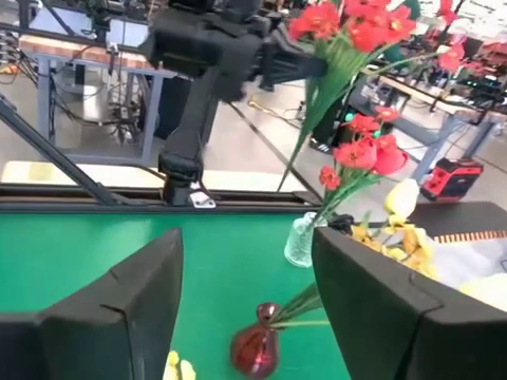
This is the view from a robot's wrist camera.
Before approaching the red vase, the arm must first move 1.8 inches to the right and 12.1 inches down.
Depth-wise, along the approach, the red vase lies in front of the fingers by 9.8 inches.
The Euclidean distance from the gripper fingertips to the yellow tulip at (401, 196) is 14.6 inches.
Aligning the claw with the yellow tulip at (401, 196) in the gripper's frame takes 8.6 inches to the right and 3.9 inches down.
